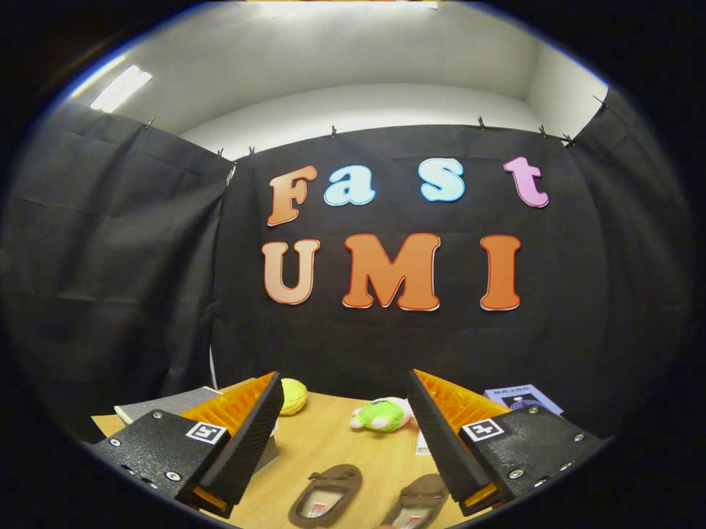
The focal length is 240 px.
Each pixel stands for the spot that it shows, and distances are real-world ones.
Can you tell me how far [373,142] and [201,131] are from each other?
1935 mm

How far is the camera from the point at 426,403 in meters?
0.101

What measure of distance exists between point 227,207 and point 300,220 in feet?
1.625

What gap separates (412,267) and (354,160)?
641mm

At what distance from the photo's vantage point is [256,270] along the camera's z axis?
3.432 ft

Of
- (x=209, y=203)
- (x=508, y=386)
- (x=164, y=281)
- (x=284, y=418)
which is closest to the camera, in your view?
(x=284, y=418)

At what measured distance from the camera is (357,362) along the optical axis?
82.3 centimetres

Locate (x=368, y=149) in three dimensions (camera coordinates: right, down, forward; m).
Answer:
(0.075, -0.636, 1.038)

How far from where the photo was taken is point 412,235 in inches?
34.38

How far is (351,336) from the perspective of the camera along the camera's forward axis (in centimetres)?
85.2

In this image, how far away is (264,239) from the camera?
1079mm

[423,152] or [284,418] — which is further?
[423,152]

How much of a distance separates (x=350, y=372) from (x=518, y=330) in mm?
649

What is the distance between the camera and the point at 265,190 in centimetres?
115.5

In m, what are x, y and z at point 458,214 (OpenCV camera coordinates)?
(0.403, -0.224, 0.844)

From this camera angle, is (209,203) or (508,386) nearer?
(508,386)

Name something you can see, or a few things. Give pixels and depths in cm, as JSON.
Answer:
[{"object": "yellow toy", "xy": [293, 395], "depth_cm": 58.1}, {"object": "wooden desk", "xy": [340, 441], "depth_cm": 43.6}, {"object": "green toy", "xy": [382, 414], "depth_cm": 45.1}]

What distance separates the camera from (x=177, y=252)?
2.872 feet
